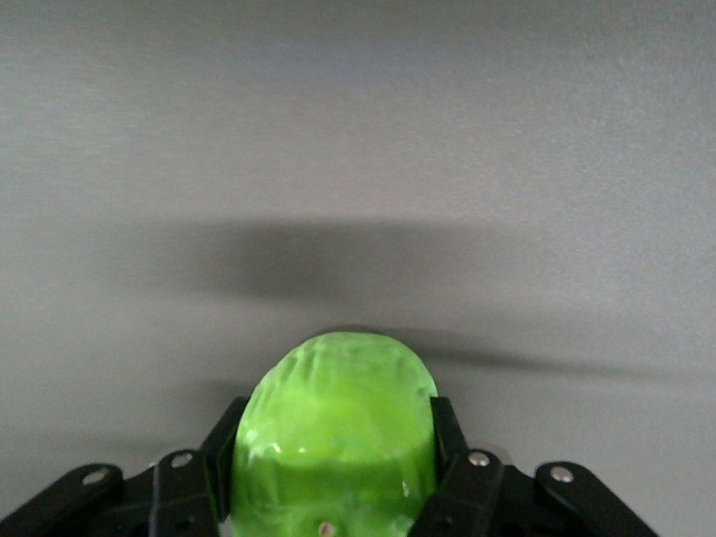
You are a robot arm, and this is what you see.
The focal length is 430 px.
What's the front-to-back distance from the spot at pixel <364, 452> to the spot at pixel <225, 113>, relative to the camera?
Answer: 56 millimetres behind.
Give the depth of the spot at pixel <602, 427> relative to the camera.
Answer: 167 millimetres.
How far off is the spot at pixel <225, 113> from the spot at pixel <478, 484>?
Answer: Around 146 millimetres, point to point.
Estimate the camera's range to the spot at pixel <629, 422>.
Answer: It's 166 millimetres away.
